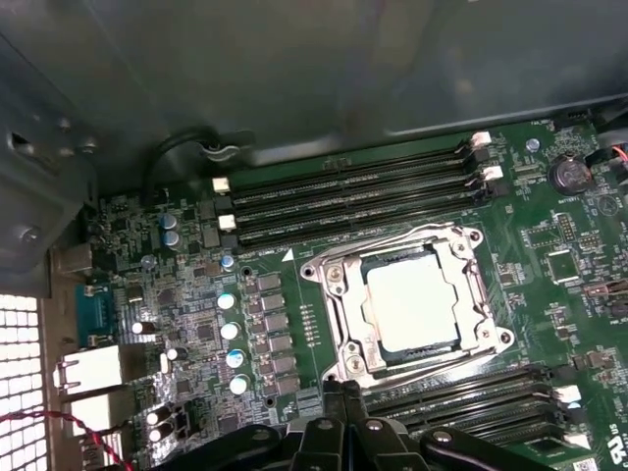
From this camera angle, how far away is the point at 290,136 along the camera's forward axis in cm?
20.6

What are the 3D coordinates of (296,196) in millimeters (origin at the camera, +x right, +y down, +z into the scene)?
(-9, -24, 212)

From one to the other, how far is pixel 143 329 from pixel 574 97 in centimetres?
26.7

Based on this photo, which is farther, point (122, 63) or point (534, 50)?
point (534, 50)

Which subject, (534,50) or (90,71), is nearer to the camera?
(90,71)

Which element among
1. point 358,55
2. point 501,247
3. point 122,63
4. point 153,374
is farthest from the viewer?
point 501,247

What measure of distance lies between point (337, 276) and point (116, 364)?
0.359 feet

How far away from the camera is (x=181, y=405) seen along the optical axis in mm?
179

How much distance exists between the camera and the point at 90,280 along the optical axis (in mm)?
198

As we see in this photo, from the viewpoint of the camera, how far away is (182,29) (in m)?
0.12

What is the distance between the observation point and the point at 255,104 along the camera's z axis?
0.17 m

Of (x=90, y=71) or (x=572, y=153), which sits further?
(x=572, y=153)

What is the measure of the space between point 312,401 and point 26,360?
124mm

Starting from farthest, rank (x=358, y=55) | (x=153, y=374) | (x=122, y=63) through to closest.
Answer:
(x=153, y=374) → (x=358, y=55) → (x=122, y=63)

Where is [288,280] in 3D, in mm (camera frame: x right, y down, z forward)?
(-13, 21, 206)

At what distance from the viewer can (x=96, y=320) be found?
190 millimetres

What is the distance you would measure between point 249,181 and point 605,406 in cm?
22.1

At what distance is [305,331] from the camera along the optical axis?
20.0cm

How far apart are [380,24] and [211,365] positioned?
0.553ft

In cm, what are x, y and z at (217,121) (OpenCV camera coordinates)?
(-4.3, -5.4, 17.7)

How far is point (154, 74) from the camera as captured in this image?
0.14 metres

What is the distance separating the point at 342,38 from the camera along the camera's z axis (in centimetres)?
14.1

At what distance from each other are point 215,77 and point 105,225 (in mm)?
110
